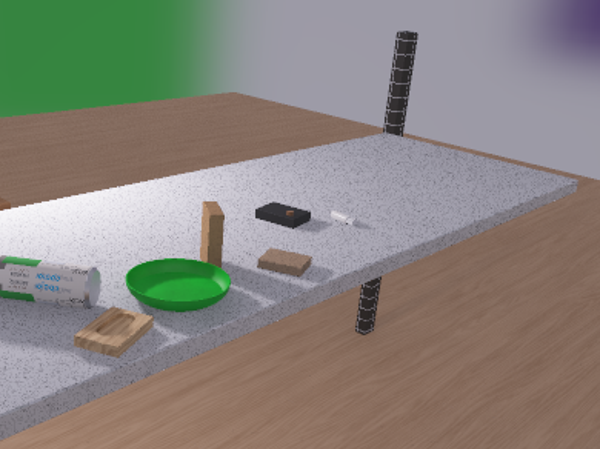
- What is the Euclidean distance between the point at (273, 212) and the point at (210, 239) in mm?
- approx. 259 millimetres
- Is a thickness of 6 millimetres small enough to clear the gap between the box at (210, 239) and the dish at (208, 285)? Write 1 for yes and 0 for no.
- 1
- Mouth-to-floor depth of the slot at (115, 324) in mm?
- approx. 6 millimetres
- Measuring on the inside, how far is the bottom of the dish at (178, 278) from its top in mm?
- approx. 17 millimetres
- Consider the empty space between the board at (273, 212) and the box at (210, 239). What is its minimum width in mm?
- approx. 195 millimetres
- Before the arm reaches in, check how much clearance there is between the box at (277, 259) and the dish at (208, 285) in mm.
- approx. 81 millimetres
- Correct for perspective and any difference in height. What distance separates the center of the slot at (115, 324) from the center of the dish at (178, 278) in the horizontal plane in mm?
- approx. 137 millimetres
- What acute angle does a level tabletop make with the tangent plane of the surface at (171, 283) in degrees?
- approx. 0°
